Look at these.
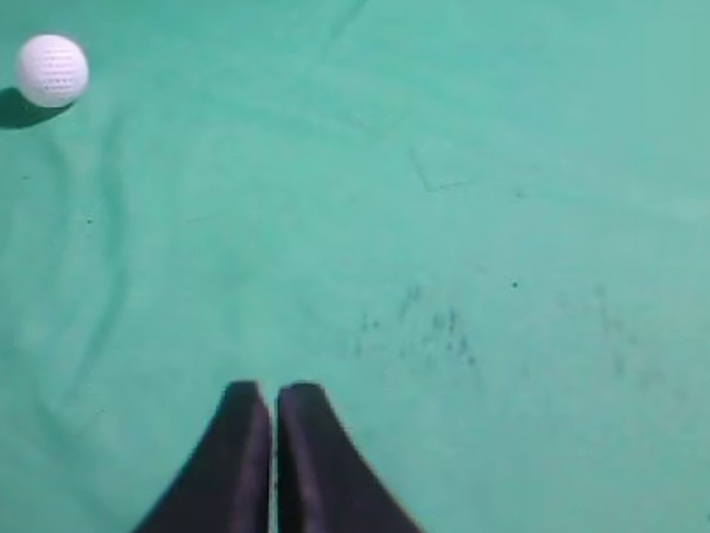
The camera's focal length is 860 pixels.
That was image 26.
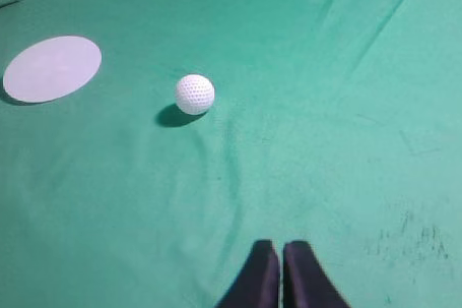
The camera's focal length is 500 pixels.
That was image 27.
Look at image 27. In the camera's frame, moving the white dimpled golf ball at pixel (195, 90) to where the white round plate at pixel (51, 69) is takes 21.2 cm left, 3.9 cm up and 15.6 cm forward.
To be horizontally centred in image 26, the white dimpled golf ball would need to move right.
